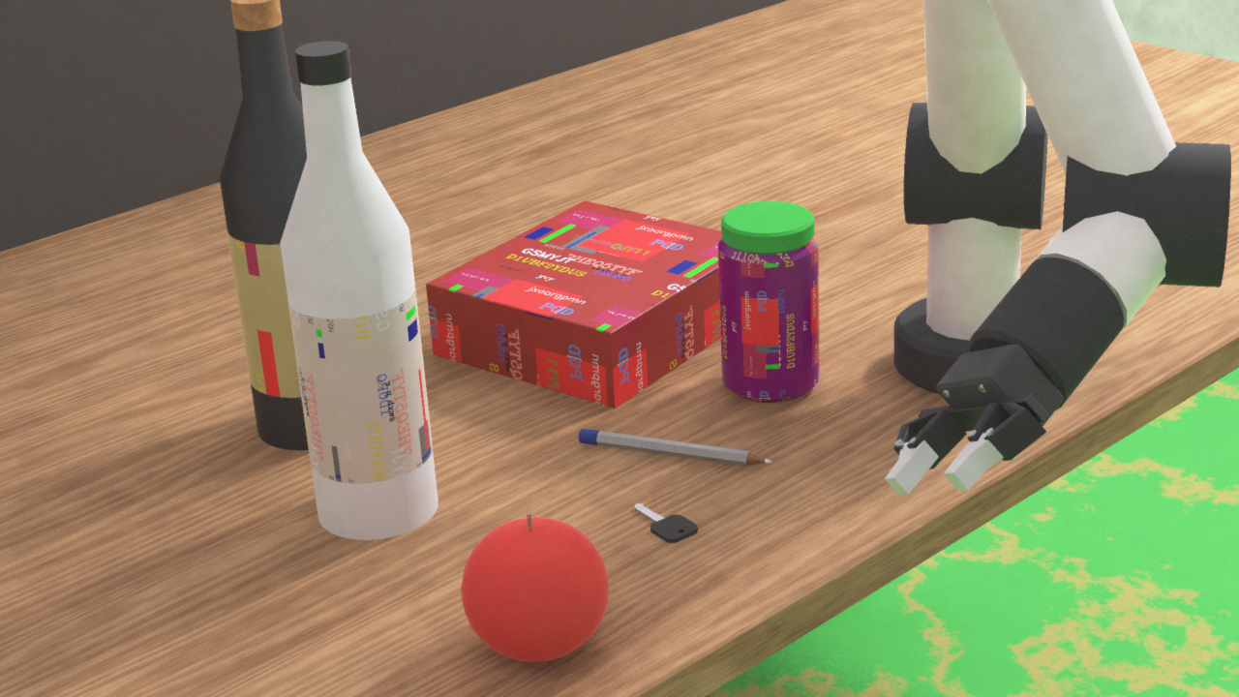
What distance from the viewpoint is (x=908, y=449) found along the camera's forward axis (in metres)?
1.056

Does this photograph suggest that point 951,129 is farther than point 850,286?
No

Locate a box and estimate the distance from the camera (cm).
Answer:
[584, 303], 133.3 cm

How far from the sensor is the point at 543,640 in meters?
1.010

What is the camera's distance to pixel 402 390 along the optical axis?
1140 mm

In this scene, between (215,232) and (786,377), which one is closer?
(786,377)

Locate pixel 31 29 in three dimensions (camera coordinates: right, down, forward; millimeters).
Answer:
(-495, -268, 1599)

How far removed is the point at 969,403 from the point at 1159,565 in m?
1.757

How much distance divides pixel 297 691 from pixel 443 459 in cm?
26.2

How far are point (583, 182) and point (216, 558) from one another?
0.658 meters

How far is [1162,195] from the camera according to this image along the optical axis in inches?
41.67

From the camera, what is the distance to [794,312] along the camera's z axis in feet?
4.187

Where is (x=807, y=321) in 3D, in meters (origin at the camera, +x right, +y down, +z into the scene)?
(0.127, -0.018, 1.287)

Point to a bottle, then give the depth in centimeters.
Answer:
[354, 321], 110.8 centimeters

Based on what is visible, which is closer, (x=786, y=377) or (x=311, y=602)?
(x=311, y=602)

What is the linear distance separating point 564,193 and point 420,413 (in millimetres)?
569

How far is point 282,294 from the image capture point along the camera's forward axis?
1.232 metres

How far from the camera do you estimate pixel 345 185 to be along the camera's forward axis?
3.577 ft

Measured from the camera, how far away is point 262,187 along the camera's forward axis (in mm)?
1201
